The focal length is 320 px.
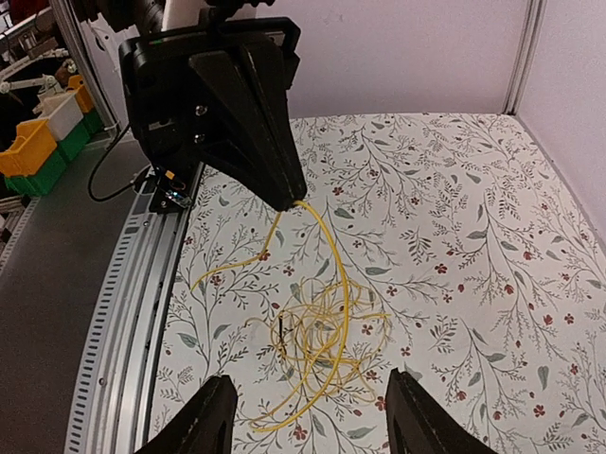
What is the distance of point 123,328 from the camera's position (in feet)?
1.295

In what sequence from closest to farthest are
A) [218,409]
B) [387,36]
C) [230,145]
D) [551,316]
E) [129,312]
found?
[218,409], [230,145], [551,316], [129,312], [387,36]

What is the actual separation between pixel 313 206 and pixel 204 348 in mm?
267

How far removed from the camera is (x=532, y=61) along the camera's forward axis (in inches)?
21.63

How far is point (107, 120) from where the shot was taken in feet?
2.284

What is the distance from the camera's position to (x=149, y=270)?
0.458 metres

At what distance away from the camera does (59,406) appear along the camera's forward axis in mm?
317

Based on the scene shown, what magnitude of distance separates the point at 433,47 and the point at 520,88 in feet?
0.830

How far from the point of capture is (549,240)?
16.35 inches

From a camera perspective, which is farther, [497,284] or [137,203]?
[137,203]

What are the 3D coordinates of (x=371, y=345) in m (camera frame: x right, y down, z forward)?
(0.080, 0.143, 0.359)

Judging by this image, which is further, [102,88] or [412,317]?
[102,88]

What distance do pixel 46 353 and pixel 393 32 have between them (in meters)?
0.868

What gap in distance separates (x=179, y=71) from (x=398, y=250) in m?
0.379

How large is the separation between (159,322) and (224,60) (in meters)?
0.379

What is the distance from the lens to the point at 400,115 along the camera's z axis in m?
0.654

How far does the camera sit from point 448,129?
2.011 ft

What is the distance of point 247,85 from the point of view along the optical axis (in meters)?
0.135

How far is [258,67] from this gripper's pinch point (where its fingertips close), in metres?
0.136

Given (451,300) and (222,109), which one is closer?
(222,109)

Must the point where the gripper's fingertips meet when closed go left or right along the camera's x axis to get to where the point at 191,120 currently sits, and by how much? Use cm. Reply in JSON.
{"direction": "left", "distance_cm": 5.9}

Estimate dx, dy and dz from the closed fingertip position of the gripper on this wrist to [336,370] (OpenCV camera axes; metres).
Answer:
(0.036, 0.114, 0.251)

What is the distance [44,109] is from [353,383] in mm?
956

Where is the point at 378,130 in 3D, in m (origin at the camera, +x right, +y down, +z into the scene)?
(0.149, -0.190, 0.621)

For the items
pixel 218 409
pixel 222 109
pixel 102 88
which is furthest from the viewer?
pixel 102 88

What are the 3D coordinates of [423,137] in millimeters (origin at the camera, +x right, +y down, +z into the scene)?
(238, -175, 598)

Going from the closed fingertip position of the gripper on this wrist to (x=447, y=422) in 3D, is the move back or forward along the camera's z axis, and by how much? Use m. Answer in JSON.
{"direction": "back", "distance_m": 0.032}
